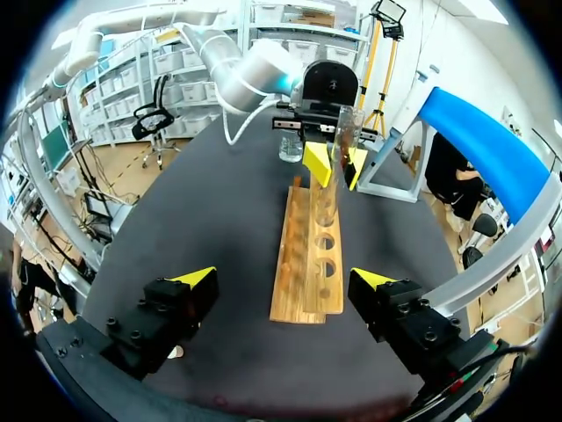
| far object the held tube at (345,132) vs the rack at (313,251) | The rack |
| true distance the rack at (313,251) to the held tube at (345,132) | 0.115 meters |
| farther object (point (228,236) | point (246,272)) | Point (228,236) |
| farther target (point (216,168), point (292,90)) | Point (216,168) |
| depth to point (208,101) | 1.635 meters |
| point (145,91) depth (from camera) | 1.539 meters |
